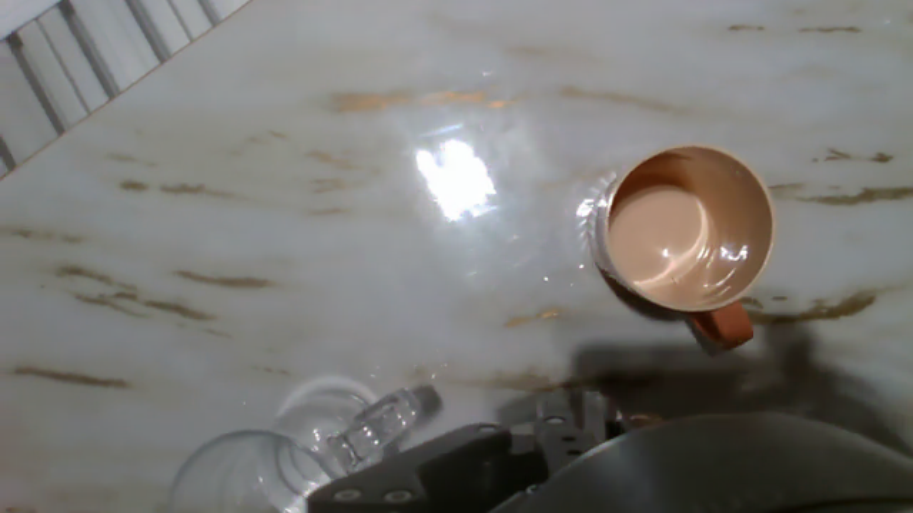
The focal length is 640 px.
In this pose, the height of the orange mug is 10.1 centimeters.
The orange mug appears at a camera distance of 41.3 centimeters.
